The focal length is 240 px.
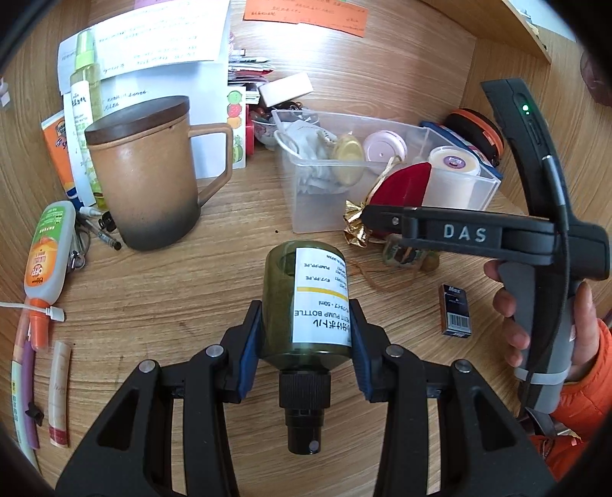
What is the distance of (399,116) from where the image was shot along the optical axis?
42.6 centimetres

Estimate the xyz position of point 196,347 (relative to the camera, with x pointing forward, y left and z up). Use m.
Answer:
(0.128, 0.070, -0.064)

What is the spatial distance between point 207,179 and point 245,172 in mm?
49

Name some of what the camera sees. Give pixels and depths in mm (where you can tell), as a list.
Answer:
- dark green pump bottle (306, 306): 89 mm
- wooden bench (184, 275): 164 mm
- lidded brown mug (145, 172): 126 mm
- small blue staple box (454, 311): 159 mm
- orange-capped repellent tube (48, 252)

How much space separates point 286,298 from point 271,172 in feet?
0.752

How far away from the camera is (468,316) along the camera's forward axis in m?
0.156

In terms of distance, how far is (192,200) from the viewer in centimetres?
18.0

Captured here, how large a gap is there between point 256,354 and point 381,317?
10.3cm

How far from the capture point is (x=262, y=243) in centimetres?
19.8

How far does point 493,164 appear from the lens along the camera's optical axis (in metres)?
0.364

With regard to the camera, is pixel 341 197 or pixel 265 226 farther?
pixel 265 226

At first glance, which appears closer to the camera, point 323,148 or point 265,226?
point 265,226

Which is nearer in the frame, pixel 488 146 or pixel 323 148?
pixel 323 148

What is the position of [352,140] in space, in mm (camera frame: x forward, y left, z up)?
(171, -37, 85)

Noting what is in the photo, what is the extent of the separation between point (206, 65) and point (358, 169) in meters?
0.191

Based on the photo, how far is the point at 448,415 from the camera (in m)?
0.052

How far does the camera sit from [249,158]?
310mm

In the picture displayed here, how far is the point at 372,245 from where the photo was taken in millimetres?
213
